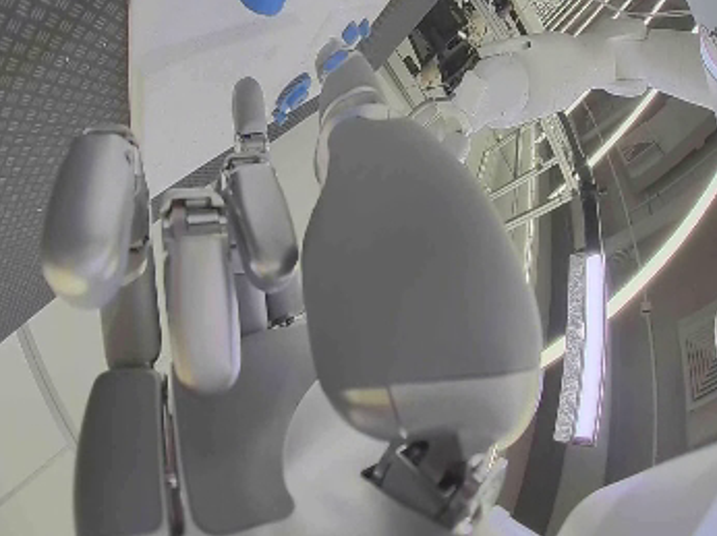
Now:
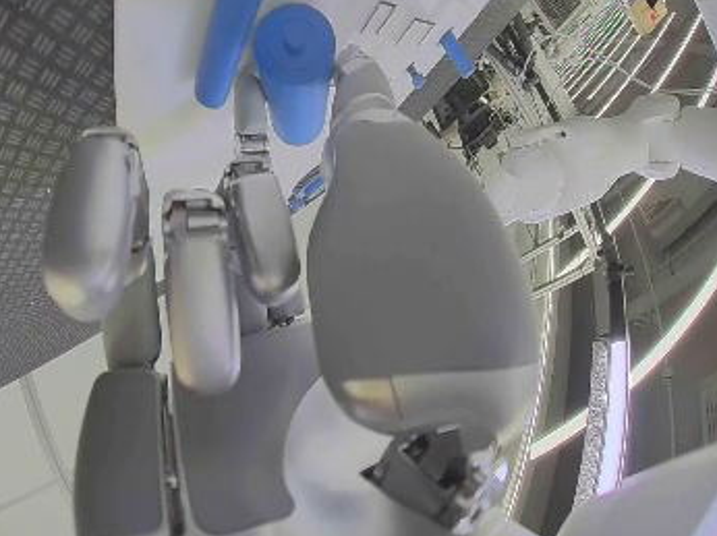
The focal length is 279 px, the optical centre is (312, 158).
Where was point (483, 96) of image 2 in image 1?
[462, 31]
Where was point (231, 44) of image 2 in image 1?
out of view
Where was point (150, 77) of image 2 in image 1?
out of view
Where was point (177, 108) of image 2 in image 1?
out of view
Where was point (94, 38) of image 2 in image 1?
out of view
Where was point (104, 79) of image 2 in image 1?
out of view
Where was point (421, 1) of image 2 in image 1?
out of view
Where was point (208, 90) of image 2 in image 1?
out of view
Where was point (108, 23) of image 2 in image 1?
out of view
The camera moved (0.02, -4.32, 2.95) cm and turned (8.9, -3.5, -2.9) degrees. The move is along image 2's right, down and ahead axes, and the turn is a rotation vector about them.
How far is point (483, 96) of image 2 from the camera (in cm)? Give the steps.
In image 1: (462, 31)
Lens distortion: too large to triangulate
Estimated depth ≈ 173.1 cm
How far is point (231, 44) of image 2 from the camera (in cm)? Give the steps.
In image 1: out of view, so can't triangulate
Estimated depth ≈ 8.5 cm
